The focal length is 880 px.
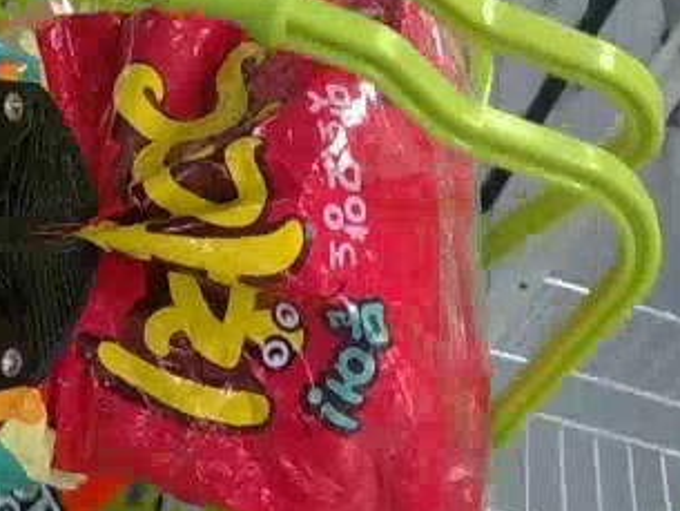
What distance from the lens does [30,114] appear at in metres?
0.154

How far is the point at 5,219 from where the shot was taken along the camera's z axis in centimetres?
15.2

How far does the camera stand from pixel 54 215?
168 millimetres

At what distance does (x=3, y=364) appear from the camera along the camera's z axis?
153 mm

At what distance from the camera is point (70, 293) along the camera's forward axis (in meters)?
0.171

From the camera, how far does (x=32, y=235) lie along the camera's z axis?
0.161 meters

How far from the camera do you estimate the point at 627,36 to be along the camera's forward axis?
2.266 meters
